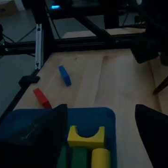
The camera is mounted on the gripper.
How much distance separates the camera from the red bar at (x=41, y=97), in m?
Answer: 0.341 meters
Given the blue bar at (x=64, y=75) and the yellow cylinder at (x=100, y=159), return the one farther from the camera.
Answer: the blue bar
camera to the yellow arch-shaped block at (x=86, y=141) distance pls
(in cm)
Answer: 23.8 centimeters
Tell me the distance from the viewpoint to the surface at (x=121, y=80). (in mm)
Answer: 384 millimeters
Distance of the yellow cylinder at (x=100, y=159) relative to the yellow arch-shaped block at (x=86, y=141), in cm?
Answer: 3.7 centimeters
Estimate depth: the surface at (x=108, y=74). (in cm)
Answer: 41.2 centimeters
